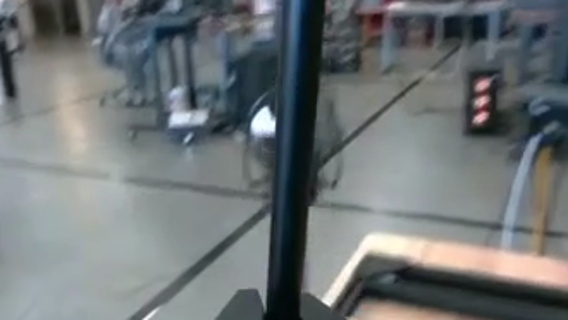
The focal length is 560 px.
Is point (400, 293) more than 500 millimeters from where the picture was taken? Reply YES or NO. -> YES
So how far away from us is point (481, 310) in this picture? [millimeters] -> It's about 648 millimeters away.
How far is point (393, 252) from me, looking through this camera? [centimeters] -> 79.2 centimeters.
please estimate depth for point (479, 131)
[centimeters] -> Point (479, 131) sits about 444.5 centimeters away.
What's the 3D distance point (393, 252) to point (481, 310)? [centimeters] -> ~16.7 centimeters
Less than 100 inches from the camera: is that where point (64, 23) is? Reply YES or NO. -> NO
